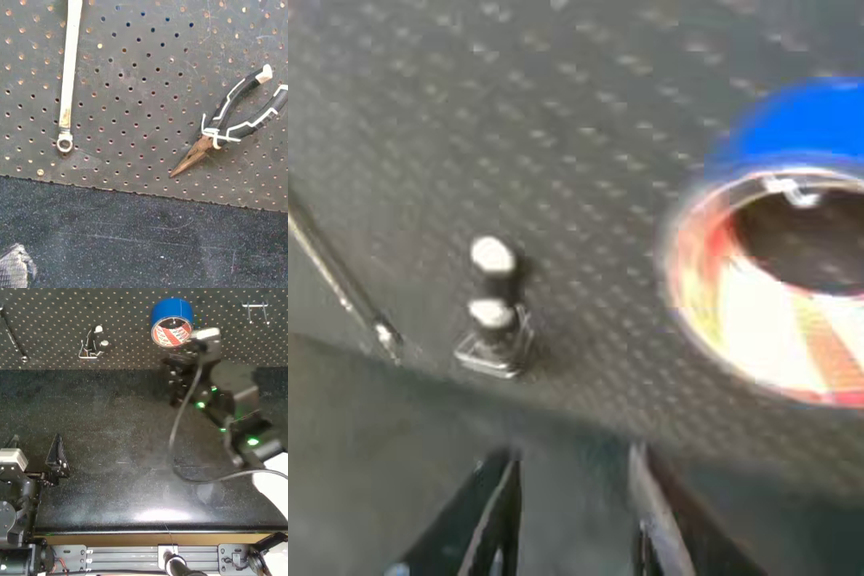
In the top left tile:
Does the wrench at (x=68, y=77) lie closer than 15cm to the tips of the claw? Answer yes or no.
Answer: no
